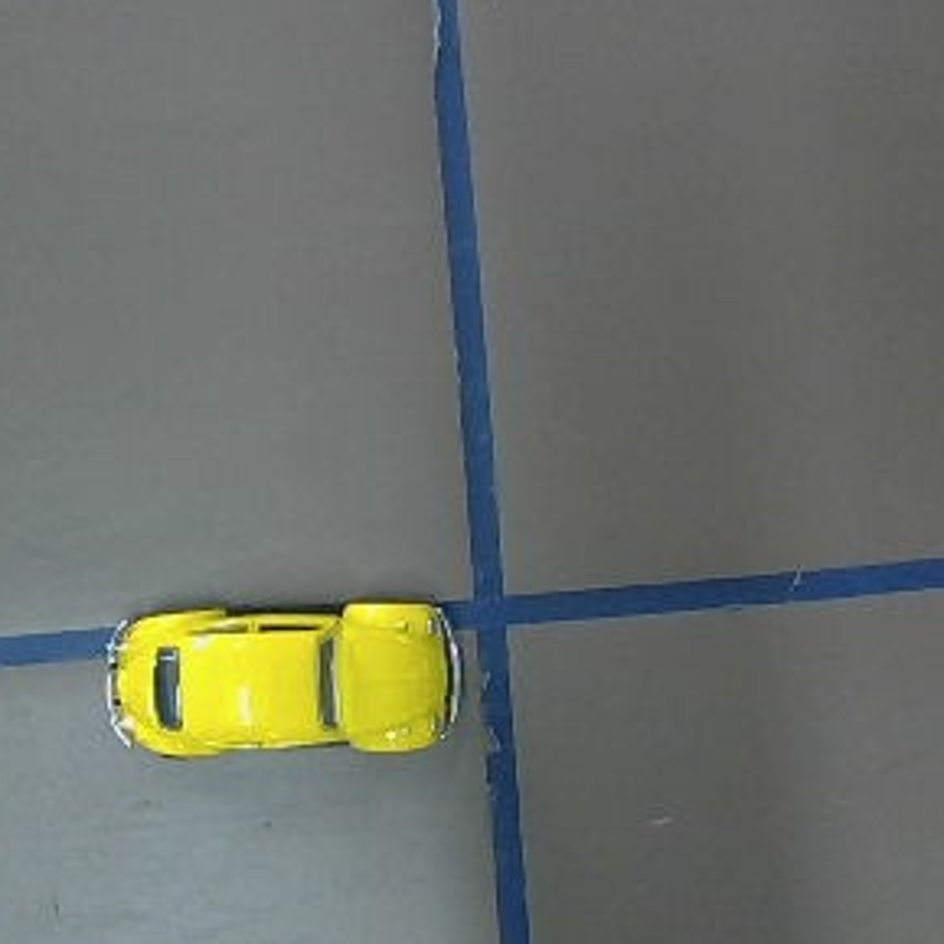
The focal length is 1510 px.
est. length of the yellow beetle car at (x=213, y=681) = 4.4in
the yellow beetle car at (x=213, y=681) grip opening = 1.7in
